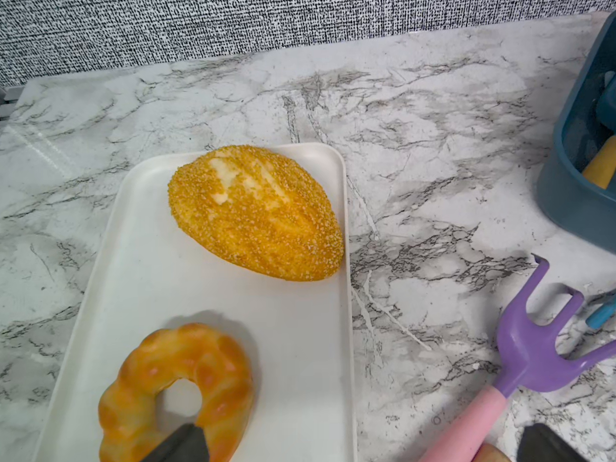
In a horizontally flipped copy of this photo, which side would the bread roll at 256,212 be on compared with the pink-handled purple rake at 533,344, left or right?
[A] left
[B] right
Answer:
[B] right
Would shifting the gripper to the left, as the camera sees it, shrink its sideways misalignment with the bread roll at 256,212?
[A] yes
[B] no
Answer:
[A] yes
Going to the pink-handled purple rake at 533,344 and then back again, does the gripper move rightward first, in the camera's view?
[A] yes
[B] no
Answer:
[A] yes
Calling sorted(objects, key=lambda o: o.y) on pixel coordinates with y pointing down, which is last, the bread roll at 256,212 or the pink-handled purple rake at 533,344?
[A] the bread roll
[B] the pink-handled purple rake
Answer:
[B] the pink-handled purple rake
If the photo were a map with north at the top, would the pink-handled purple rake at 533,344 be south of the bread roll at 256,212?
[A] no
[B] yes
Answer:
[B] yes
